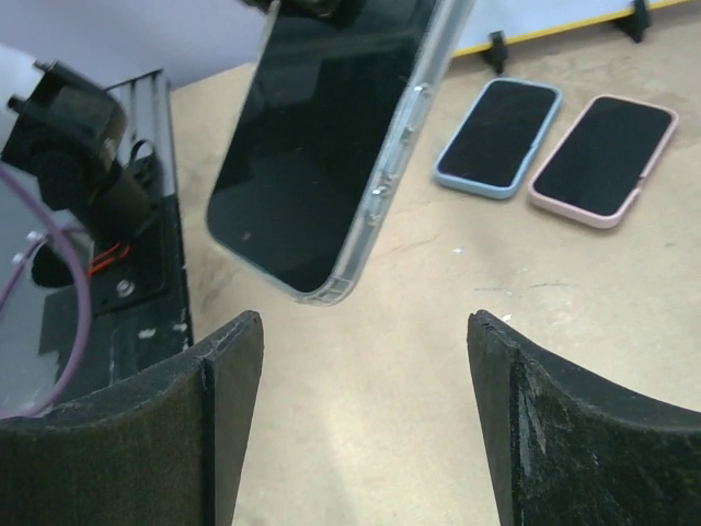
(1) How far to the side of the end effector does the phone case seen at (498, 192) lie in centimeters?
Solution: 11.0 centimetres right
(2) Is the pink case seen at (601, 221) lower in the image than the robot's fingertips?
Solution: no
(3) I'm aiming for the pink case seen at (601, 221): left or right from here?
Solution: right
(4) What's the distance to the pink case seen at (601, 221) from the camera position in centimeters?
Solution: about 36.2 centimetres
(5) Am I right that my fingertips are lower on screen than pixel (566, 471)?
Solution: no
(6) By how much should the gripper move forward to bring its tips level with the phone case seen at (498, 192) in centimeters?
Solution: about 22.0 centimetres
